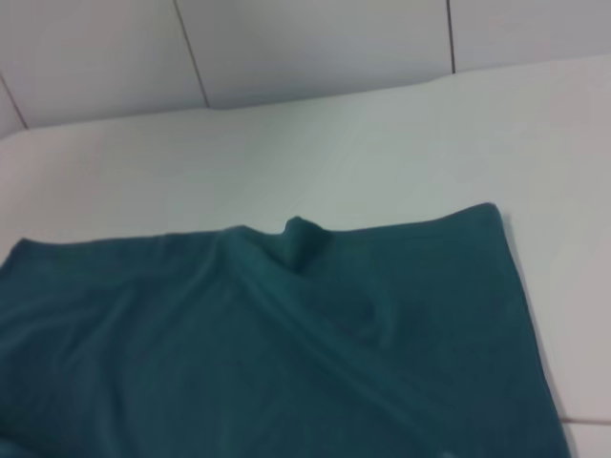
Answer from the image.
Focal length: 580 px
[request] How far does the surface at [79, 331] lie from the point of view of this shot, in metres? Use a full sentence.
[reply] The z-distance from the camera to the surface at [79, 331] is 0.464 metres.
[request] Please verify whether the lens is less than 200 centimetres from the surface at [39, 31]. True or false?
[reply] true
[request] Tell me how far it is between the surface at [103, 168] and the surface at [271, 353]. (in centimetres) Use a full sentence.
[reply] Going straight from the surface at [103, 168] to the surface at [271, 353] covers 51.0 centimetres.
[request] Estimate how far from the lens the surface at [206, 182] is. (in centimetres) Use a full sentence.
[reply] The surface at [206, 182] lies at roughly 68.7 centimetres from the camera.
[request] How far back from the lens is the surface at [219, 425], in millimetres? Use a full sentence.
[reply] The distance between the lens and the surface at [219, 425] is 356 millimetres.
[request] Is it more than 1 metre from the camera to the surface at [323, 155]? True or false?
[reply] false
